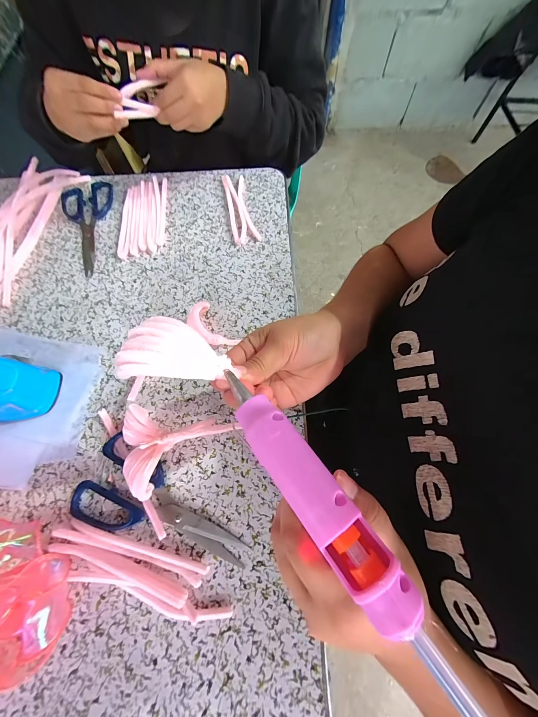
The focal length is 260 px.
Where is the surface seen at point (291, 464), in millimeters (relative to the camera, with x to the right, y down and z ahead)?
(10, 47, 115)

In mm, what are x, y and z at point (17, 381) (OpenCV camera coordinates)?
(-259, 24, 268)

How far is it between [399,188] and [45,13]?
4.736 ft

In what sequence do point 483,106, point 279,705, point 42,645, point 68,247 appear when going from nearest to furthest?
1. point 42,645
2. point 279,705
3. point 68,247
4. point 483,106

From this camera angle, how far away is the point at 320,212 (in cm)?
130.5

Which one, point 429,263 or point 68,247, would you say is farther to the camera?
point 68,247

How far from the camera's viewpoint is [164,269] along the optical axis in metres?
0.376

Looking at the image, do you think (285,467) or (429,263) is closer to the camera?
(285,467)

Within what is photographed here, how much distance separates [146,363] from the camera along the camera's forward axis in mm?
129

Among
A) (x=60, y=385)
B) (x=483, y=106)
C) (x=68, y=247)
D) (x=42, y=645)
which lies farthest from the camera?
(x=483, y=106)

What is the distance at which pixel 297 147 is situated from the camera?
1.536 ft

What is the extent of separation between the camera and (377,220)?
1.278 metres

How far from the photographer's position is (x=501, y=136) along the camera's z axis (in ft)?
4.890

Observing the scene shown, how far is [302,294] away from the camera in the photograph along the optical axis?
1147 millimetres

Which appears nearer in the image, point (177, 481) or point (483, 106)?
point (177, 481)

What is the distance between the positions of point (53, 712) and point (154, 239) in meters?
0.503

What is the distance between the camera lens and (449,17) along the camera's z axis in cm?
108.3

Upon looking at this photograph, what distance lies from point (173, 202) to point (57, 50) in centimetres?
26.2

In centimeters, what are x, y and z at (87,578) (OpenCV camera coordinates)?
(-16.5, 20.0, 23.7)

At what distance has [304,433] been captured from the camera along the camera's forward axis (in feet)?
0.947

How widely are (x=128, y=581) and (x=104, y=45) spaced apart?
67.7cm

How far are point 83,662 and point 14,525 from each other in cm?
13.9

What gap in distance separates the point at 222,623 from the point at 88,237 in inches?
20.05
